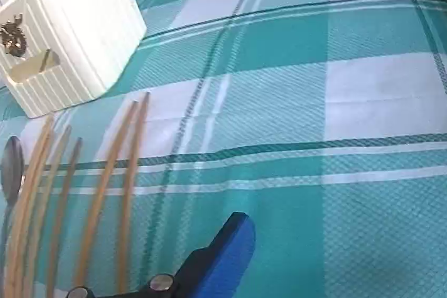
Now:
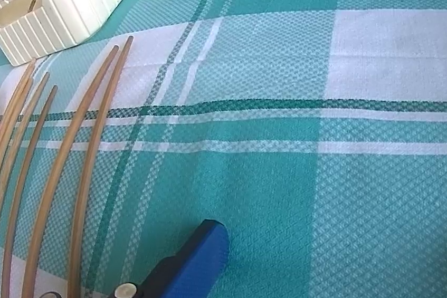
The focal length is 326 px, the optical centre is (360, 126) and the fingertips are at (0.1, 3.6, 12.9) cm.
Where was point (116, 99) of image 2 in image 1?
[143, 149]
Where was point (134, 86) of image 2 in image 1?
[159, 138]
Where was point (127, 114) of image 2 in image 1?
[156, 162]
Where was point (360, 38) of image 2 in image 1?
[349, 85]
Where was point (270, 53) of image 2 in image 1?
[275, 104]
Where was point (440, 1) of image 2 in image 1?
[416, 44]
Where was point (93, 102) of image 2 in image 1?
[121, 152]
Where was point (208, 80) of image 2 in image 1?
[225, 131]
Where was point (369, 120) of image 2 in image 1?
[361, 155]
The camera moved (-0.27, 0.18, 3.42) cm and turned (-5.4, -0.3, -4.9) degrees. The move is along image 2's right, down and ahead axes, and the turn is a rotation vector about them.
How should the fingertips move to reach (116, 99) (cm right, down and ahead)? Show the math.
Match in image 1: (143, 149)
Lens distortion: too large to triangulate
Estimated depth ≈ 15.0 cm
Right of the camera ≈ -14.2 cm
Down from the camera ≈ -1.6 cm
From the fingertips = (right, down, depth) − fingertips = (-14.2, -1.6, 15.0) − (0.1, 3.6, 12.9) = (-14.3, -5.2, 2.1) cm
Between the fingers? no
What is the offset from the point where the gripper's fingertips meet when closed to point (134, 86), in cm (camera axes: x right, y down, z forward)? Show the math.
Match in image 1: (159, 138)
Lens distortion: too large to triangulate
Estimated depth ≈ 15.6 cm
Right of the camera ≈ -13.3 cm
Down from the camera ≈ -2.3 cm
From the fingertips = (right, down, depth) − fingertips = (-13.3, -2.3, 15.6) − (0.1, 3.6, 12.9) = (-13.4, -5.9, 2.7) cm
Between the fingers? no
